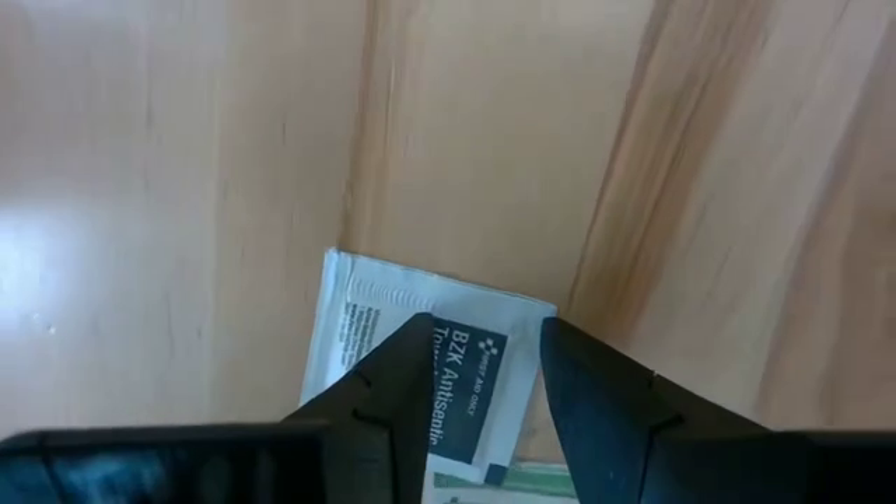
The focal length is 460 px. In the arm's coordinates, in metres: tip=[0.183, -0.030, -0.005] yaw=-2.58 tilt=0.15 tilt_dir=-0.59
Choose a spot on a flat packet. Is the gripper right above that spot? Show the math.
Flat packet: pixel (471, 382)
Where the gripper would land: (494, 334)
Error right in the image ≈ -0.006 m
Error up in the image ≈ -0.013 m
Image right, in the arm's axes = (cos(yaw), sin(yaw)) = (cos(-2.58), sin(-2.58)) = (-0.846, -0.533)
Image up, in the arm's axes = (-sin(yaw), cos(yaw)) = (0.533, -0.846)
Move = error right × image right + error up × image up = -0.006 × (-0.846, -0.533) + (-0.013) × (0.533, -0.846) = (-0.002, 0.014) m
Goal = tip + move = (0.183, -0.030) + (-0.002, 0.014) = (0.181, -0.016) m
Distance to move = √((-0.002)² + 0.014²) = 0.014 m
Lined up (within 0.02 m)? 0.014 < 0.02, so yes
